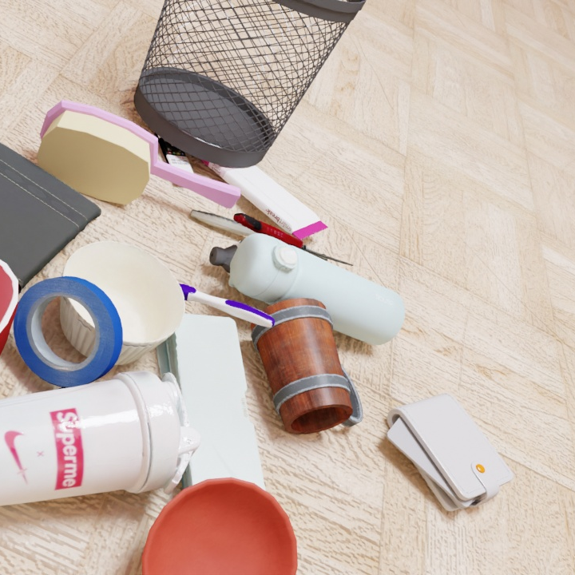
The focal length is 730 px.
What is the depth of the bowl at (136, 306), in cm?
67.2
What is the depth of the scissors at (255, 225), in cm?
83.2
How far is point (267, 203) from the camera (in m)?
0.90
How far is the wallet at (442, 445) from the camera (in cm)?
74.6
